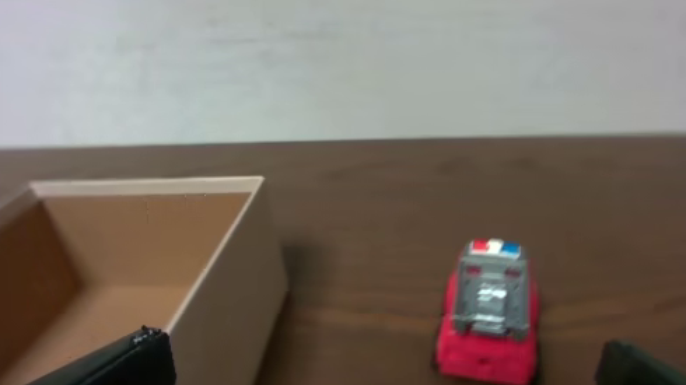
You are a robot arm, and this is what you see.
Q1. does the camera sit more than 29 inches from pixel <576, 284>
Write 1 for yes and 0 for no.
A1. 0

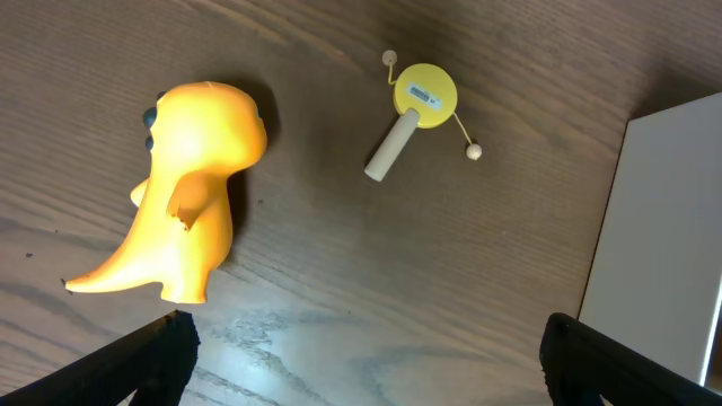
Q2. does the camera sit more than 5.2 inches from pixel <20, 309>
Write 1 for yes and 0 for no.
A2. 1

